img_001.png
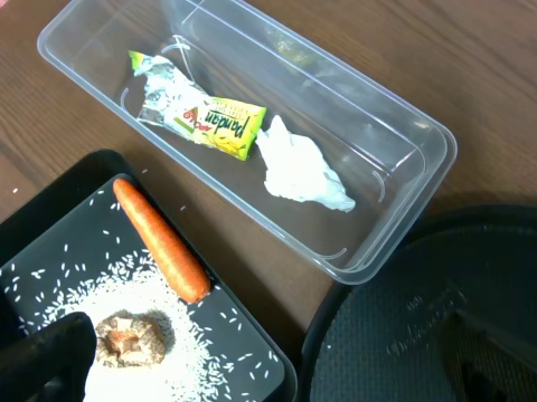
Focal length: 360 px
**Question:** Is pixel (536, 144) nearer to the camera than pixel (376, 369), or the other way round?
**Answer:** Pixel (376, 369).

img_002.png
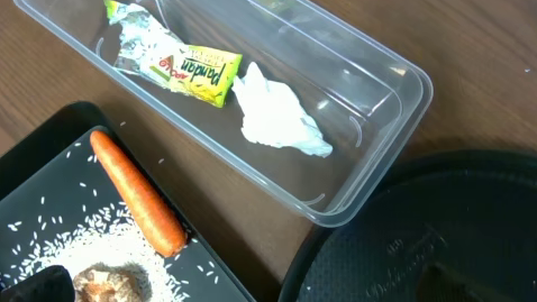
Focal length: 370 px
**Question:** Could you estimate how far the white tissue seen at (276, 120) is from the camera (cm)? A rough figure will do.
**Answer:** 31 cm.

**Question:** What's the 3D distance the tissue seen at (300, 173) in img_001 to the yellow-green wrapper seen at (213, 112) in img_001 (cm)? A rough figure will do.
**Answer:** 11 cm.

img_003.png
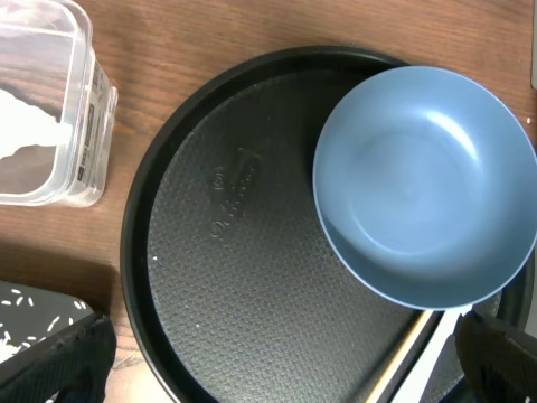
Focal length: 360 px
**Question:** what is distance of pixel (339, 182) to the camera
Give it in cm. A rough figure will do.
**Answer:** 32 cm.

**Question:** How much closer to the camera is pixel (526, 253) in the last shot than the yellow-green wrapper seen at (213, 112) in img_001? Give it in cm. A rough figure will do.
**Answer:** 7 cm.

